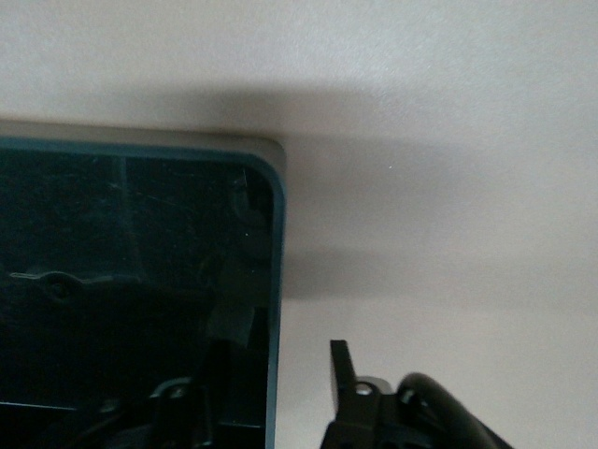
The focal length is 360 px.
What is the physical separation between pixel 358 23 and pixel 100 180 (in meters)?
0.147

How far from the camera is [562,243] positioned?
189 millimetres

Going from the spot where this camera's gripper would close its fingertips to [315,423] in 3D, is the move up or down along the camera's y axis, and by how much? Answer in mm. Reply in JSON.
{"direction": "down", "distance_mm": 75}

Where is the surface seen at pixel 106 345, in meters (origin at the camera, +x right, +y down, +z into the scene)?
(-0.124, 0.076, 0.229)

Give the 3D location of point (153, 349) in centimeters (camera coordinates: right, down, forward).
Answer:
(-9.3, 7.7, 22.6)

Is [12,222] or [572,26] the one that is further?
[12,222]

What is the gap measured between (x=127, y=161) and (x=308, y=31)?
0.105 m

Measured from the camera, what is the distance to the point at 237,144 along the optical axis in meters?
0.168

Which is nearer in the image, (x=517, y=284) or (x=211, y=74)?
(x=211, y=74)

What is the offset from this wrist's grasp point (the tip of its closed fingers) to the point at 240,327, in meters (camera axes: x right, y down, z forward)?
(-0.025, 0.000, 0.049)

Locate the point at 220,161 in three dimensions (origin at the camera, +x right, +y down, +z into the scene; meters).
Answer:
(-0.038, -0.030, 0.169)

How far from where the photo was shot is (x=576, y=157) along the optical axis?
173 millimetres

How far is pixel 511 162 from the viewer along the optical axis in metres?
0.175

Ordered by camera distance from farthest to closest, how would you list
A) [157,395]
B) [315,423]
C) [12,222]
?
[315,423], [12,222], [157,395]

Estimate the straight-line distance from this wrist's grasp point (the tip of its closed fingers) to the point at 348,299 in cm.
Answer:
6.0

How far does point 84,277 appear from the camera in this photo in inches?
8.24

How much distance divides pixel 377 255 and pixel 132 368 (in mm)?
173

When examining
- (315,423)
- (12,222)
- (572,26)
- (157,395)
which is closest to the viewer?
(157,395)

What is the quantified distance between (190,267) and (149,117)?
0.082 m

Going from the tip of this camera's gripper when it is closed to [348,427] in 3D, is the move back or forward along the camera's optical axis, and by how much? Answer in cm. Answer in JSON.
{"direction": "back", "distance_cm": 7.4}

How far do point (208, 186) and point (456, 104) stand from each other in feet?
0.410

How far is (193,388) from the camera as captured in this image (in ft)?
0.393

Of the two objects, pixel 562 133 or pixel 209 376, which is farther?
pixel 562 133

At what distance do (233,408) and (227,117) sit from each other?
0.175m

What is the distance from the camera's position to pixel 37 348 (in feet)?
0.742

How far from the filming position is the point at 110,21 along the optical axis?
15.8 cm

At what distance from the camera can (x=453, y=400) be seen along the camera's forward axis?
0.108m
